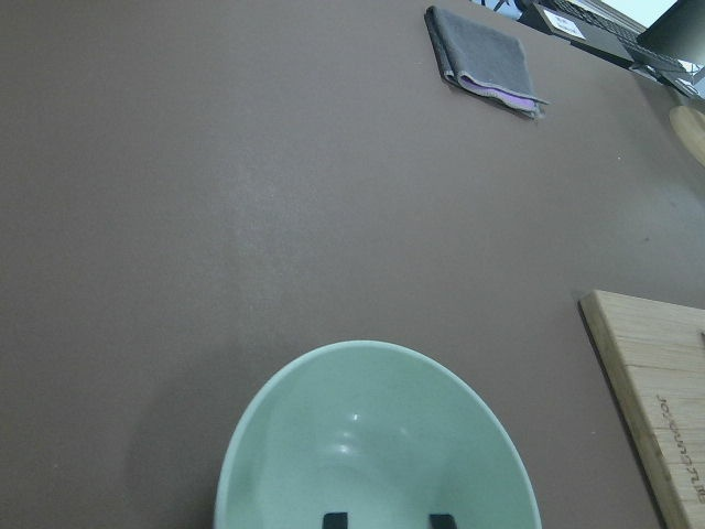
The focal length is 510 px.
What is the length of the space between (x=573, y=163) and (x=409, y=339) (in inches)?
12.92

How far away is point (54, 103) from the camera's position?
28.3cm

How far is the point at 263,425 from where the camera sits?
0.685 ft

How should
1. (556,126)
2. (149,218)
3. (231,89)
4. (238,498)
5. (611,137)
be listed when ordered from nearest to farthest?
(238,498) → (149,218) → (231,89) → (556,126) → (611,137)

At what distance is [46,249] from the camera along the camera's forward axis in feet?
0.78

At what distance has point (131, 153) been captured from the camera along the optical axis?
28.9 centimetres

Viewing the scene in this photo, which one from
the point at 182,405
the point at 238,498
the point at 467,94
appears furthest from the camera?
the point at 467,94

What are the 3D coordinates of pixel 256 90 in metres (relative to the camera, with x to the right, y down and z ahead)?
(-0.069, -0.126, 0.365)

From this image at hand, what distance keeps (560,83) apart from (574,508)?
0.50 meters

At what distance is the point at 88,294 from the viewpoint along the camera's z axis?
0.776 ft

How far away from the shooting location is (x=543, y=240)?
42.7cm

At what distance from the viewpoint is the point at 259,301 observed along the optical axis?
275 millimetres

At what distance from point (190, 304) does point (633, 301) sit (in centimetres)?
34.2

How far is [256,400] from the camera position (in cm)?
18.6

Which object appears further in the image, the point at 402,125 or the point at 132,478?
the point at 402,125

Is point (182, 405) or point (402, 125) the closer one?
point (182, 405)

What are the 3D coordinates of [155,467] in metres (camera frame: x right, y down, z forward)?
(-0.081, 0.083, 0.211)

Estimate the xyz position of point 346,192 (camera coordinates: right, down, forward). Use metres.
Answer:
(-0.005, -0.052, 0.351)

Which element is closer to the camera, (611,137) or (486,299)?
(486,299)

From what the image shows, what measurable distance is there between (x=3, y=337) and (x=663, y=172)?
0.68 meters

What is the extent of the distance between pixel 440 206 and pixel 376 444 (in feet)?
0.66

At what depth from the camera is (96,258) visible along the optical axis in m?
0.25
